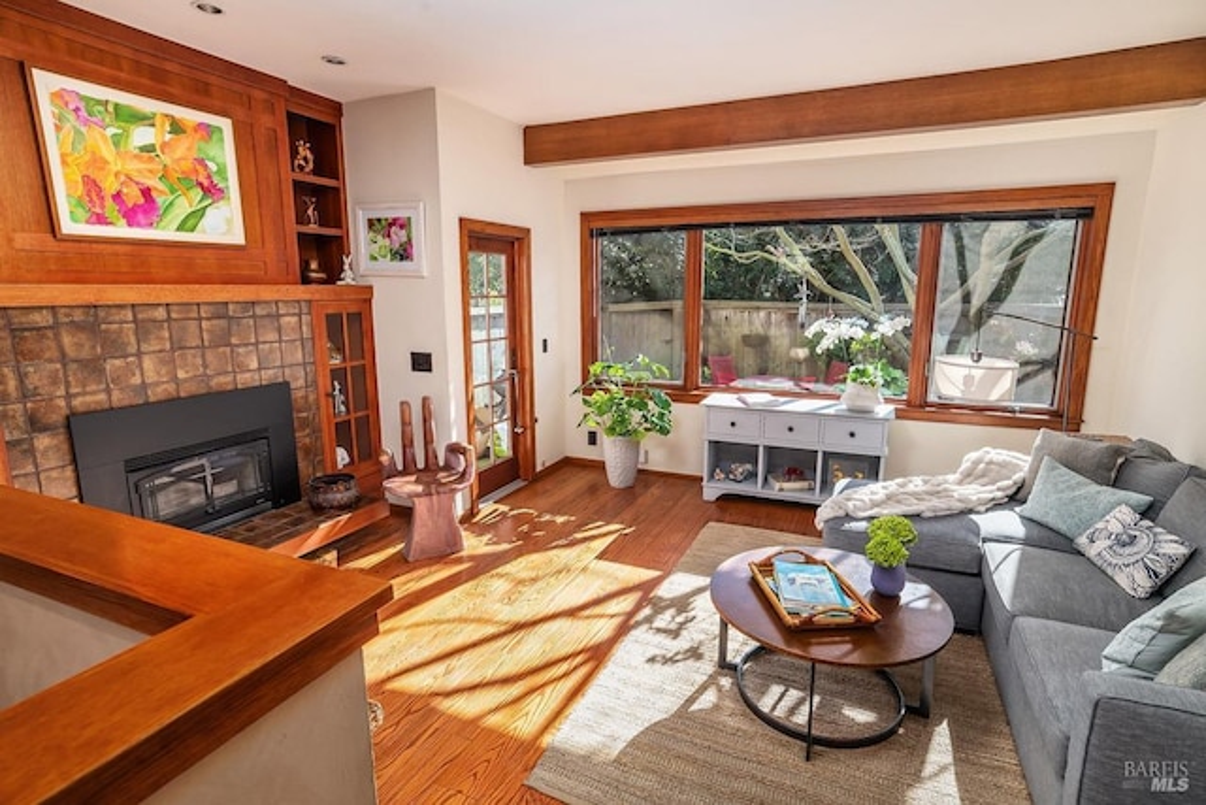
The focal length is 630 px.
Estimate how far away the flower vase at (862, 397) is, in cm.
418.8
